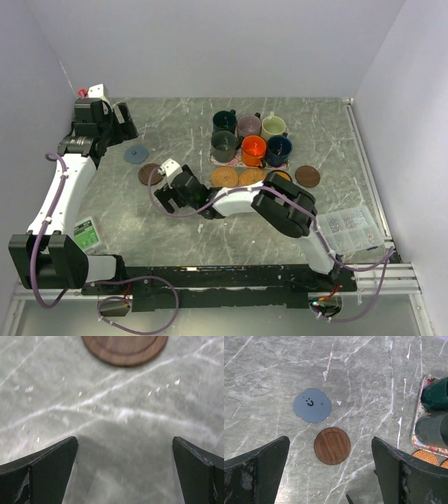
1. is point x=27, y=442 further away than 20 centimeters from cam
Return a boolean.
false
2. What depth does the camera see the dark brown coaster seen at x=124, y=343 at?
16.3 centimeters
3. Is the separation between the bare table seen at x=195, y=405 and the camera under 29 centimeters? Return a boolean.
true
4. Where along the depth axis is point x=42, y=402, counting from the camera?
16.8 centimeters
5. Camera-to-point x=200, y=349 range?
16.0 centimeters
